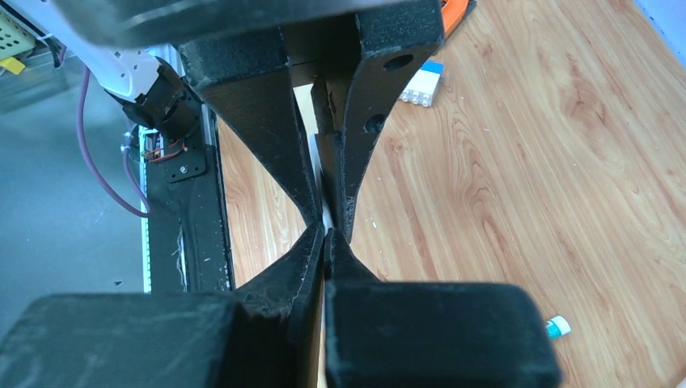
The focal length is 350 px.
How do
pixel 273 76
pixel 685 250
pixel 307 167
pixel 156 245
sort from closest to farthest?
pixel 273 76, pixel 307 167, pixel 685 250, pixel 156 245

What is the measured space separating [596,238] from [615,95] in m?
0.221

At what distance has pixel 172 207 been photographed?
543mm

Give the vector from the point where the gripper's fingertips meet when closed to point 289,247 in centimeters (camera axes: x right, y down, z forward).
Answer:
(-6.6, 6.2, 34.7)

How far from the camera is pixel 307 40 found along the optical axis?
9.7 cm

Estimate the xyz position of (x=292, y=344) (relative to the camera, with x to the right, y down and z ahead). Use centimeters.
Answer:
(-0.8, 2.7, 6.2)

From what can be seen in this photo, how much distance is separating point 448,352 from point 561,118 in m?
0.578

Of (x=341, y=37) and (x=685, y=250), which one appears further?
(x=685, y=250)

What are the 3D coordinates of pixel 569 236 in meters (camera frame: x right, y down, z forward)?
(0.297, 0.057, 0.445)

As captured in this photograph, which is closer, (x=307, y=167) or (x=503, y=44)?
(x=307, y=167)

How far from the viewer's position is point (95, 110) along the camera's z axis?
0.643 m

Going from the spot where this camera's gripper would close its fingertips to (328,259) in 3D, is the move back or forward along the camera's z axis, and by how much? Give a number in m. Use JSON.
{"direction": "back", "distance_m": 0.044}

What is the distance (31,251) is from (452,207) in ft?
2.185

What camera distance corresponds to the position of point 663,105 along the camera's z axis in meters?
0.484

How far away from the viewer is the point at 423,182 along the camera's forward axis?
1.638 feet

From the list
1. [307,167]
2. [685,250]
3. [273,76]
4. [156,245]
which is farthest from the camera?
[156,245]

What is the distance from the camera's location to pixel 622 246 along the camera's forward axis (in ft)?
1.415

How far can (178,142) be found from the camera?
575mm

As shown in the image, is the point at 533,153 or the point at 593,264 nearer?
the point at 593,264

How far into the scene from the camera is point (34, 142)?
2.092 feet

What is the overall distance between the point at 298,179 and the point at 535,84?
53.3cm

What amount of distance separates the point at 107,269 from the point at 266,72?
583mm

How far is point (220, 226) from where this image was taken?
0.524 meters

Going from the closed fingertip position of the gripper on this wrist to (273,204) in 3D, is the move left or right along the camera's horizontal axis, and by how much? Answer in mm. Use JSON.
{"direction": "left", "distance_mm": 93}

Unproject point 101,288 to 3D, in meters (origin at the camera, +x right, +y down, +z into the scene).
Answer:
(-0.358, 0.145, 0.517)

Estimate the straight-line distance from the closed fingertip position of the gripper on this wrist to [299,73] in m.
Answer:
0.066

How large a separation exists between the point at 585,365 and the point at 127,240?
2.105 ft
